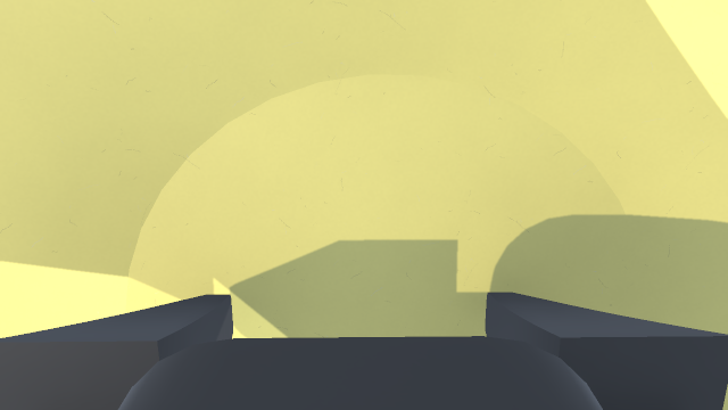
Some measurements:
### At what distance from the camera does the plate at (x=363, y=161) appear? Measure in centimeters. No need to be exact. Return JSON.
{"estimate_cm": 13}

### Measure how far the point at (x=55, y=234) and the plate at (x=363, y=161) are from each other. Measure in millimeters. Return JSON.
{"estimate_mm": 70}

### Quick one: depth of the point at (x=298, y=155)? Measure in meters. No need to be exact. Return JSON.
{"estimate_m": 0.13}

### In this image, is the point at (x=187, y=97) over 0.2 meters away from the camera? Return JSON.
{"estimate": false}

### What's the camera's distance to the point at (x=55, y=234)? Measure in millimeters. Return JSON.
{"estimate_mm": 133}

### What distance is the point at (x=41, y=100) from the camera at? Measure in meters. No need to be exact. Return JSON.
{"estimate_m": 0.12}

